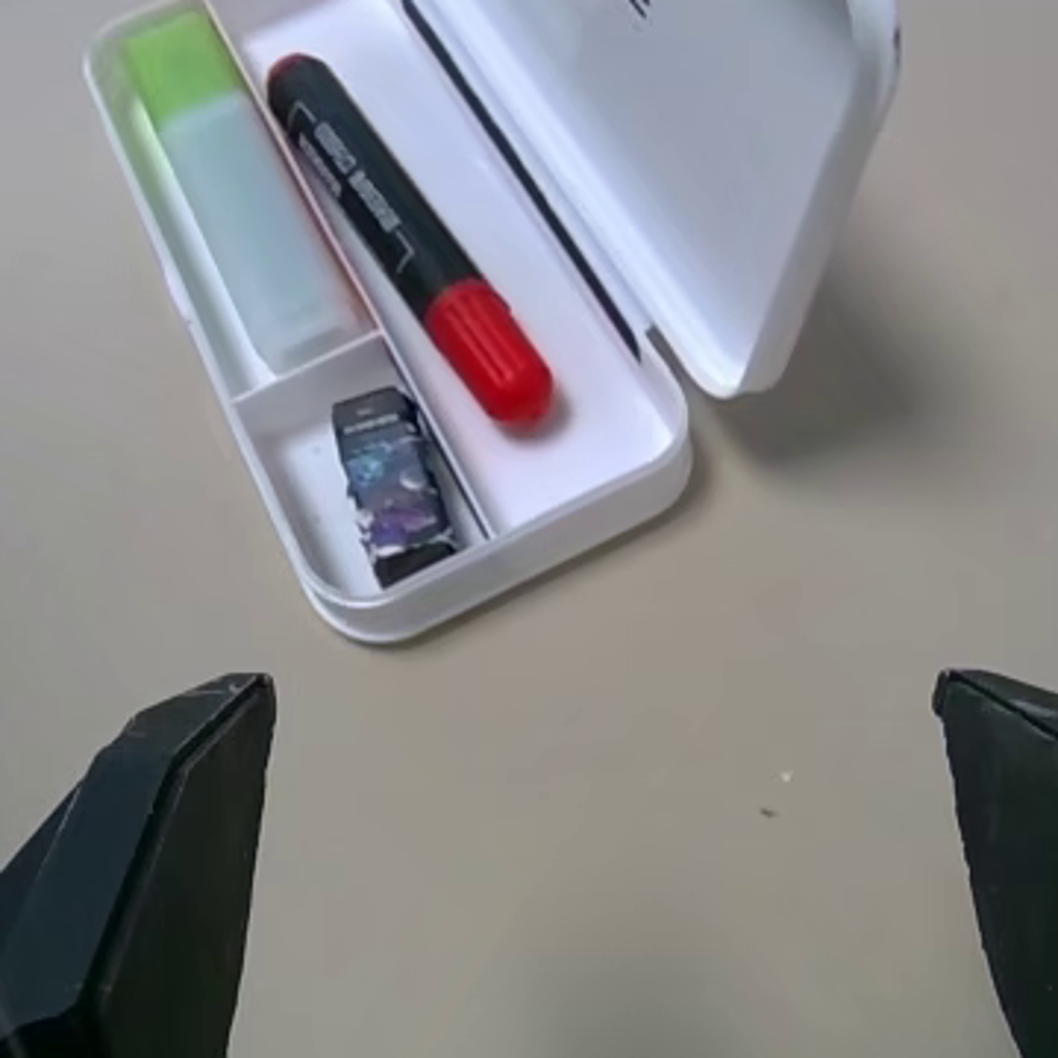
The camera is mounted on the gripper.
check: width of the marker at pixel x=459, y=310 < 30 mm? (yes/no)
yes
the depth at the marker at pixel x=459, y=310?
249 mm
